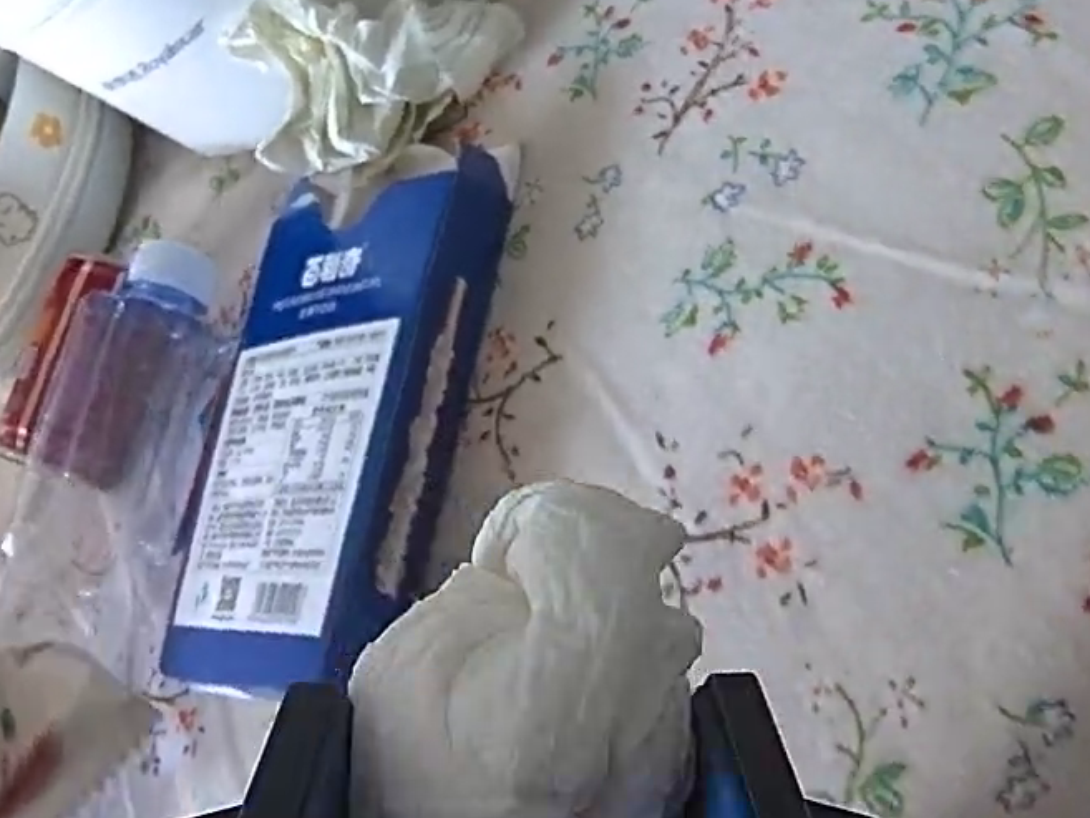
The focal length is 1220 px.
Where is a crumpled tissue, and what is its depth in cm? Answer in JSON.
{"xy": [538, 687], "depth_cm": 10.3}
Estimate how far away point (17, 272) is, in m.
0.526
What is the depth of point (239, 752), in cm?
35.5
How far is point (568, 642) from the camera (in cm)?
10.6
